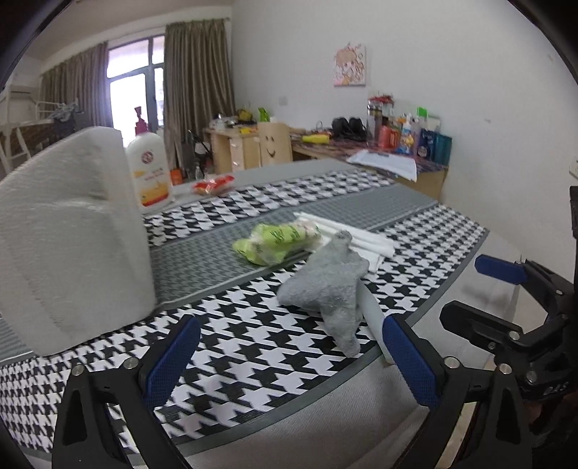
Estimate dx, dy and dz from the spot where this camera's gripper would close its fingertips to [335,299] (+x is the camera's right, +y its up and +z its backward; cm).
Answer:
(2.9, 0.3, -0.9)

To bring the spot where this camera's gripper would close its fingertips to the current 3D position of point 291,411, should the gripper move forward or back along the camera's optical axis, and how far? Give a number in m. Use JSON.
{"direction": "back", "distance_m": 0.021}

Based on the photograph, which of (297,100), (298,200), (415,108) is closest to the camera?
(298,200)

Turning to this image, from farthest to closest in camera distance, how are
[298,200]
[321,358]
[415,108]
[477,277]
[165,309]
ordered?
[415,108] > [298,200] > [477,277] > [165,309] > [321,358]

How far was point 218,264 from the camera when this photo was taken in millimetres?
225

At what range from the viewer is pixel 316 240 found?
0.235 m

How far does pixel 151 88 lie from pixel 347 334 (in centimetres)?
393.9

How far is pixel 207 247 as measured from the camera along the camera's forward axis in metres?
0.252

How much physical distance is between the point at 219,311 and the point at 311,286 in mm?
82

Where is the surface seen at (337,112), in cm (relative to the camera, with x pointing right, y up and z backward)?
(31.8, 94.9, -127.6)

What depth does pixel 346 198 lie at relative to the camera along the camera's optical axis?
1.216 ft

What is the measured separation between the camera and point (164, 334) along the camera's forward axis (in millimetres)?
150

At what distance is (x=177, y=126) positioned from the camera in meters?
2.595

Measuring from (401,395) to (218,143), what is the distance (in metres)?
2.559

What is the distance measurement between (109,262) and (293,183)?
14.57 inches

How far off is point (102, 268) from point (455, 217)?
0.500 m

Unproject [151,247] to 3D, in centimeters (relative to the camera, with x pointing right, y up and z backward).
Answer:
(-18.4, 0.5, -25.4)

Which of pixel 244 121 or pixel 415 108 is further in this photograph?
pixel 244 121

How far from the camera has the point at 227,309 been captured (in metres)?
0.177

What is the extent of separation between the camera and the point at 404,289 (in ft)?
0.627

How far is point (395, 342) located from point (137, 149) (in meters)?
0.410

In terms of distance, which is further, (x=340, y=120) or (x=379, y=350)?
(x=340, y=120)

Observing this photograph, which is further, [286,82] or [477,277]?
[286,82]

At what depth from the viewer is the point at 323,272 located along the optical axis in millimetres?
160

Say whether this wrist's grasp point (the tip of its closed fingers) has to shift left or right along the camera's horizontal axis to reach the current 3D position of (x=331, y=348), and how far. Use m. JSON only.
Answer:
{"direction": "right", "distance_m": 0.030}

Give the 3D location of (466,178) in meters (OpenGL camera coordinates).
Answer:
(0.789, 0.327, -0.727)

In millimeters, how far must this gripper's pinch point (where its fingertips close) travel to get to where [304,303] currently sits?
25
